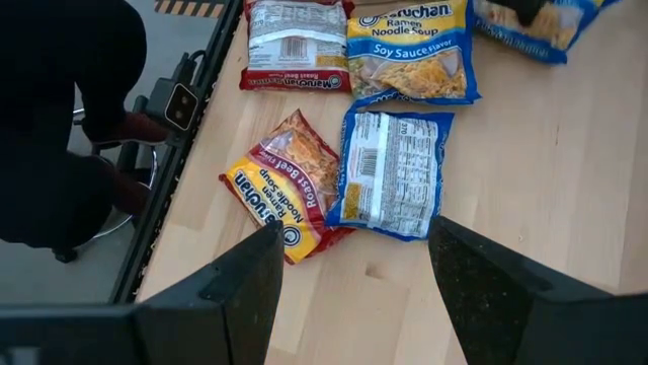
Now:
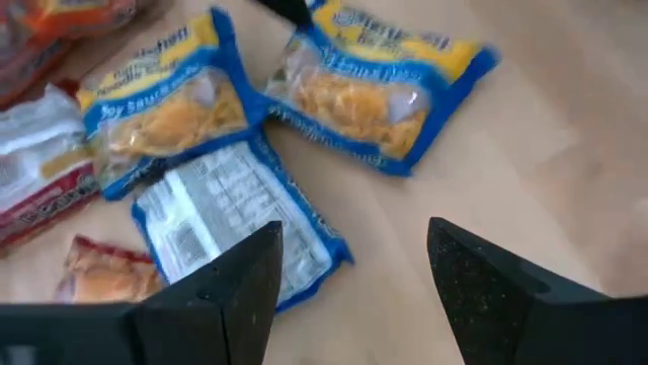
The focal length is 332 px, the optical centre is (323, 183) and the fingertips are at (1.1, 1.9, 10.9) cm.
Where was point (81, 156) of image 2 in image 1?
[340, 63]
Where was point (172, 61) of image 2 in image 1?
[432, 29]
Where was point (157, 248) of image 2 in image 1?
[350, 150]
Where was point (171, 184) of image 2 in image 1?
[381, 123]
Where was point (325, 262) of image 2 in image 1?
[423, 231]
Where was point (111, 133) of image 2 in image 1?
[381, 66]
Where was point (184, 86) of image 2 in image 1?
[439, 54]
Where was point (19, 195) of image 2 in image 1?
[296, 66]
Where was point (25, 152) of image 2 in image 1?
[312, 42]
